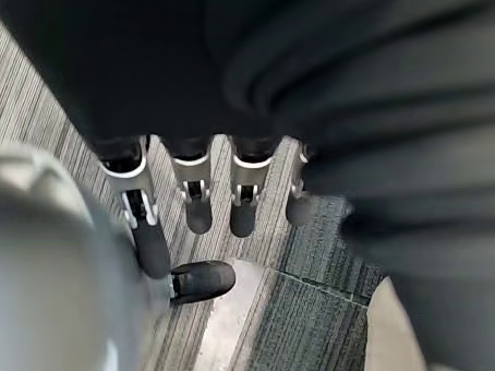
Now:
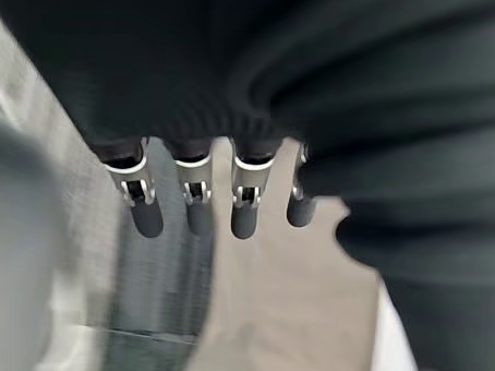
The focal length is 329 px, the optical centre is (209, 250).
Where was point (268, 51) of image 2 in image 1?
on the gripper
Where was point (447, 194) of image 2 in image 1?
on the gripper
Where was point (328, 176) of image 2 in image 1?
on the gripper
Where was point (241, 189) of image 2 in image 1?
on the gripper
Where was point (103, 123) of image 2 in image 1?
on the gripper
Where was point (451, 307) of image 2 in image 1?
on the gripper
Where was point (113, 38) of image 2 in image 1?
on the gripper
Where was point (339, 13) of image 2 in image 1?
on the gripper
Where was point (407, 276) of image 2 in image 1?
on the gripper
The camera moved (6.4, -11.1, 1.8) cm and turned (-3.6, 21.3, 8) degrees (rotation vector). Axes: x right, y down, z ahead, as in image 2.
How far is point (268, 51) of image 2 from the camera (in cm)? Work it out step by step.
Same point in image 1: it moves with the camera, so can't triangulate
Estimated depth ≈ 5.6 cm
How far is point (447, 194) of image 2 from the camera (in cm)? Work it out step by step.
Same point in image 1: it moves with the camera, so can't triangulate
Estimated depth ≈ 5.6 cm
